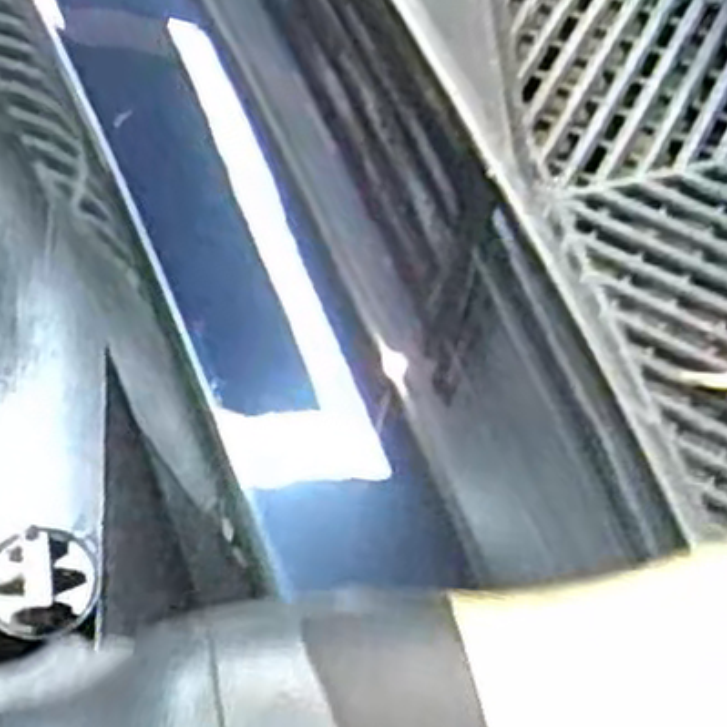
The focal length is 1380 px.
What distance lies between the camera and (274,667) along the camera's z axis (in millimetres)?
199

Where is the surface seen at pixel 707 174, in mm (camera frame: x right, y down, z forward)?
(142, -78, 580)

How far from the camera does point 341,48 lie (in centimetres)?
60.6

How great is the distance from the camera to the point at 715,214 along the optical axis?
571 millimetres

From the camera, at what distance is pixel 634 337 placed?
53.6cm

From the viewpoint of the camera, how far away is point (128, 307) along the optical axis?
522mm

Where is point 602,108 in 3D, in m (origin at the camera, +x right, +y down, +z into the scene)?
(0.100, -0.108, 0.590)

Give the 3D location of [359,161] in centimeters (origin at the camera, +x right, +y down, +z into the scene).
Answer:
(-0.2, -9.0, 61.9)

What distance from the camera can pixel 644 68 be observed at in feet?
1.986

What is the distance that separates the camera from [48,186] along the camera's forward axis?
53.2cm

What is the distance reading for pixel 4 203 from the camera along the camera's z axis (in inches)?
21.01

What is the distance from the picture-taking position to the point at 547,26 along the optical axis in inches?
24.02
